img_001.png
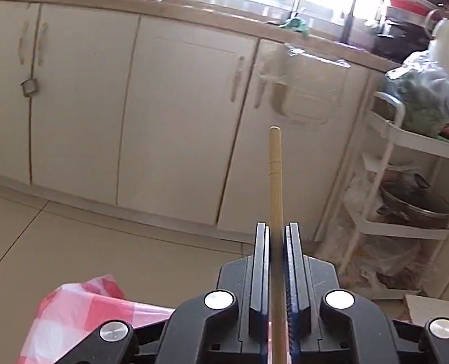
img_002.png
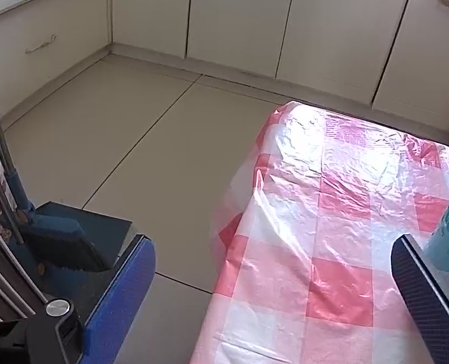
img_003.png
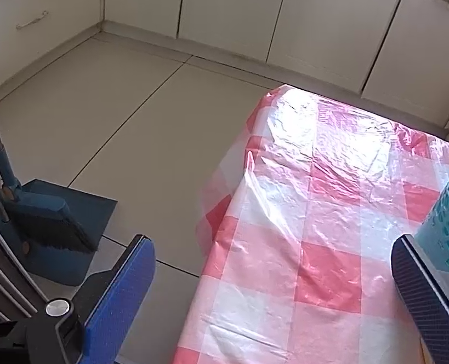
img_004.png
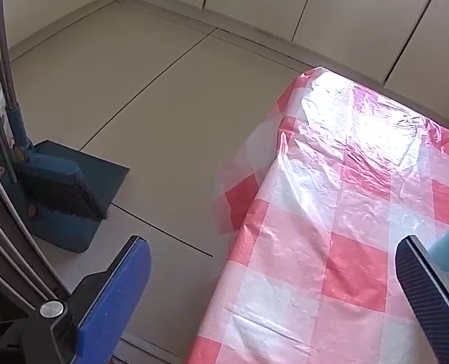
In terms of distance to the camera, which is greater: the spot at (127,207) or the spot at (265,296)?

spot at (127,207)

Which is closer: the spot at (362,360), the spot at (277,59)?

spot at (362,360)

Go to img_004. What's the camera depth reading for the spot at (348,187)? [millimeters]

288

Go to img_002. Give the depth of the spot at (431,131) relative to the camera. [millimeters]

1102

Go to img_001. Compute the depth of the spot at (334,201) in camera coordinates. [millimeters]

1131

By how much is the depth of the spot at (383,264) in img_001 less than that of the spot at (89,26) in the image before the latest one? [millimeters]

204

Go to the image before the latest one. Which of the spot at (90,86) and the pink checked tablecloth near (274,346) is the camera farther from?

spot at (90,86)

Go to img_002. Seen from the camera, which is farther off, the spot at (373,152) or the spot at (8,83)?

spot at (8,83)

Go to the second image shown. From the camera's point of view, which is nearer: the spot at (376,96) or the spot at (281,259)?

spot at (281,259)

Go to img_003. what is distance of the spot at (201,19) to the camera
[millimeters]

1155

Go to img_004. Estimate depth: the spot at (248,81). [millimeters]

1074

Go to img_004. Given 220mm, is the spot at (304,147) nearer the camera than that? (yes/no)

no

